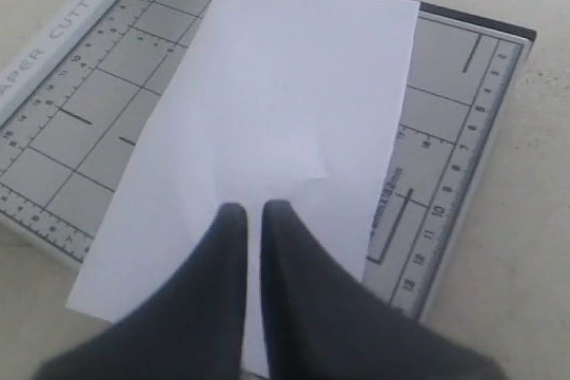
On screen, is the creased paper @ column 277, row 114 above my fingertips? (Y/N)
Y

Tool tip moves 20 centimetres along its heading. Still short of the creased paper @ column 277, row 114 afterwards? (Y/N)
N

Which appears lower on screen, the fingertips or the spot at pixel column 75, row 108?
the fingertips

